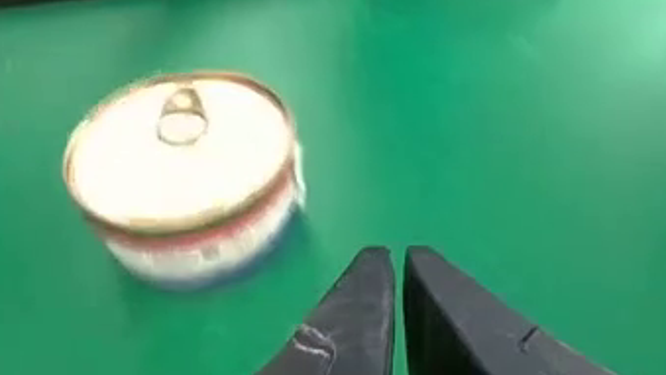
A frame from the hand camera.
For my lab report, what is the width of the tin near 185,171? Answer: 8.0 centimetres
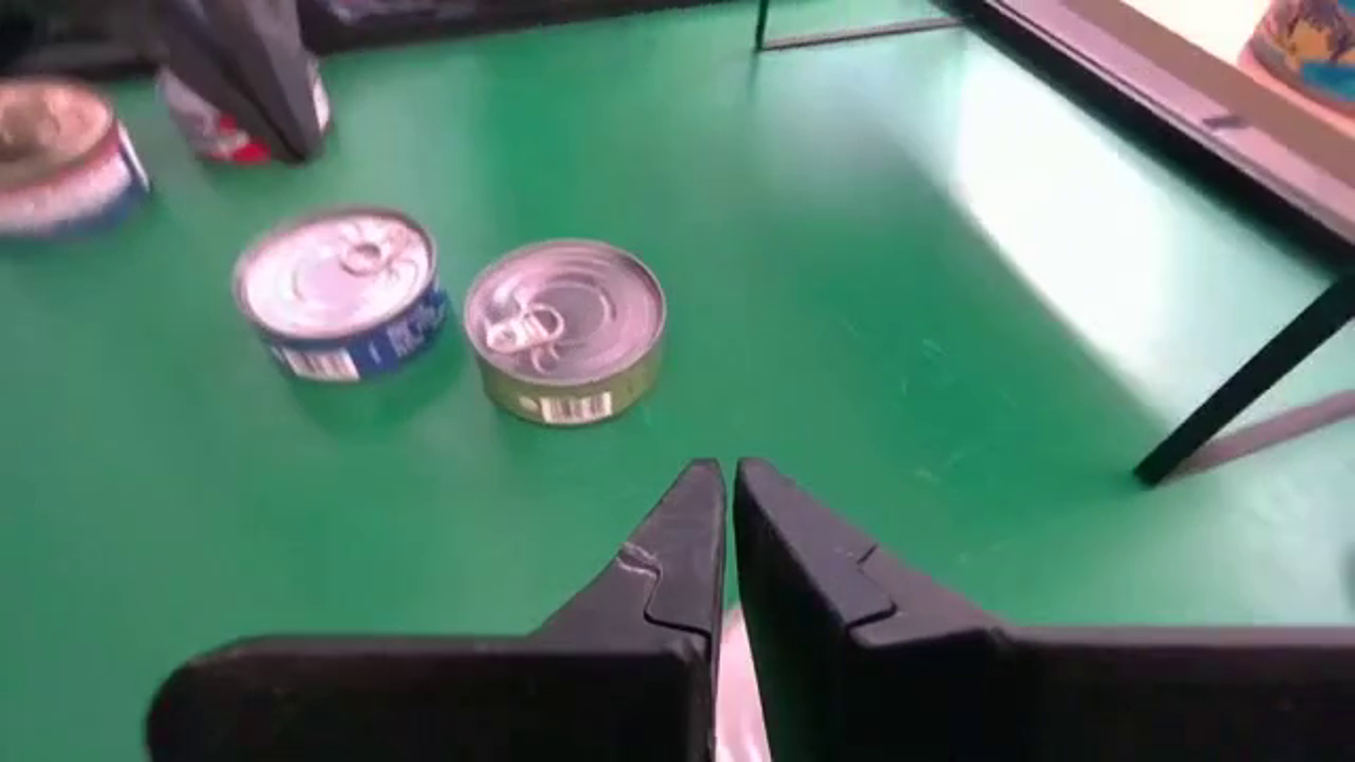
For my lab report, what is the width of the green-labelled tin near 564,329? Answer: 8.1 centimetres
